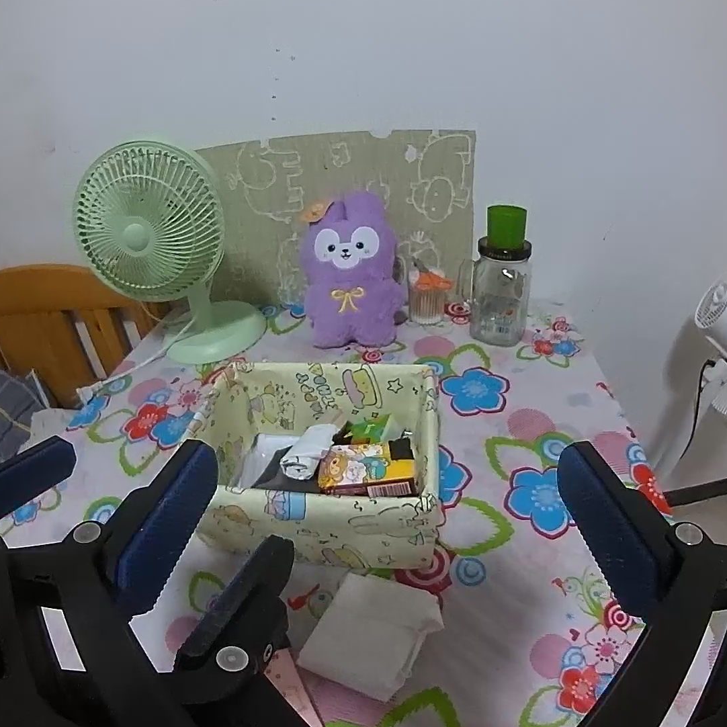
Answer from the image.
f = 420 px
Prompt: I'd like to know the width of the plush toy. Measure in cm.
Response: ~13.0 cm.

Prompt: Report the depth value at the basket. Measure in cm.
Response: ~25.6 cm.

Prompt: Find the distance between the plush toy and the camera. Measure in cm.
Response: ~55.7 cm.

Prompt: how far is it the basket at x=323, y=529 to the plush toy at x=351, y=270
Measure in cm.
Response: ~36.9 cm.

